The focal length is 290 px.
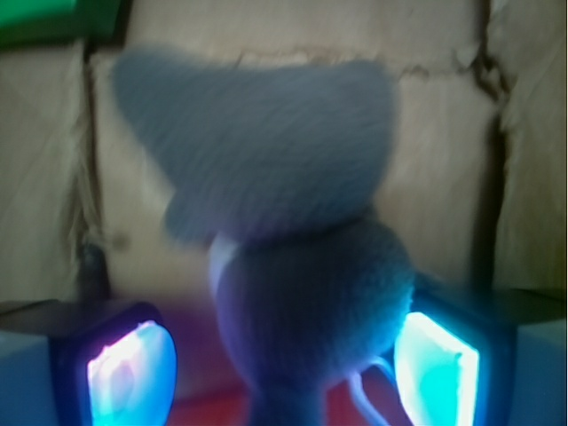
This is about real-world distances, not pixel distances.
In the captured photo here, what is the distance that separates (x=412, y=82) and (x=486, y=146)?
0.025 meters

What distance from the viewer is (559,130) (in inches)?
2.78

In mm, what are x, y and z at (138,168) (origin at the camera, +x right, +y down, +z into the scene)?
(-34, -13, 76)

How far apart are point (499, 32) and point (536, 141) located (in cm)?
3.0

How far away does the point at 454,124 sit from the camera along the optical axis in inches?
2.80

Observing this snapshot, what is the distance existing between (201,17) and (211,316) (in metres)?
0.079

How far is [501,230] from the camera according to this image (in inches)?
2.73

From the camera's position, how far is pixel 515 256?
68 millimetres

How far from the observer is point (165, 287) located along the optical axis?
3.08 inches

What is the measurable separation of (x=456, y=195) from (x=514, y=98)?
0.030 meters

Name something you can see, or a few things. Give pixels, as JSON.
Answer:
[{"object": "gray animal", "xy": [293, 267]}, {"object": "big floppy ear", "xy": [258, 133]}]

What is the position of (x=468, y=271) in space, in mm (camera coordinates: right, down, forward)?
(52, 14, 75)

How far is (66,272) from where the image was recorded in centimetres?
7.7

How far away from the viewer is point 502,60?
0.221 ft

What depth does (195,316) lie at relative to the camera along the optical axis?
0.257 ft
